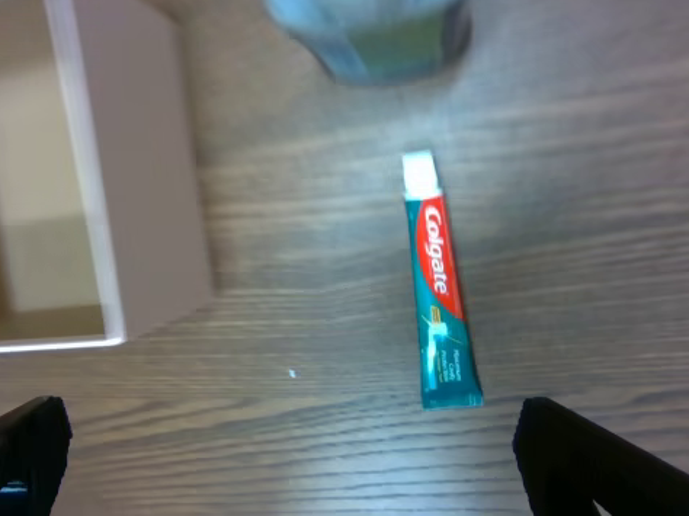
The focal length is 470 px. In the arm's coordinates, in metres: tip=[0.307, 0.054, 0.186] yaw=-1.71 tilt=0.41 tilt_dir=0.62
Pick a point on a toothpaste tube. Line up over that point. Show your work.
Toothpaste tube: at (452, 390)
Spot straight below the gripper: (382, 267)
Gap right in the image ≈ 0.042 m
Gap up in the image ≈ -0.063 m
Image right, in the arm's axes = (cos(yaw), sin(yaw)) = (cos(-1.71), sin(-1.71)) = (-0.139, -0.990)
Image up, in the arm's axes = (-sin(yaw), cos(yaw)) = (0.990, -0.139)
Move = gap right × image right + gap up × image up = 0.042 × (-0.139, -0.990) + (-0.063) × (0.990, -0.139) = (-0.068, -0.033) m
Goal = tip + move = (0.307, 0.054) + (-0.068, -0.033) = (0.239, 0.021) m
Length of the move = √((-0.068)² + (-0.033)²) = 0.076 m
Already lined up (within 0.02 m)? 0.076 ≥ 0.02, so no
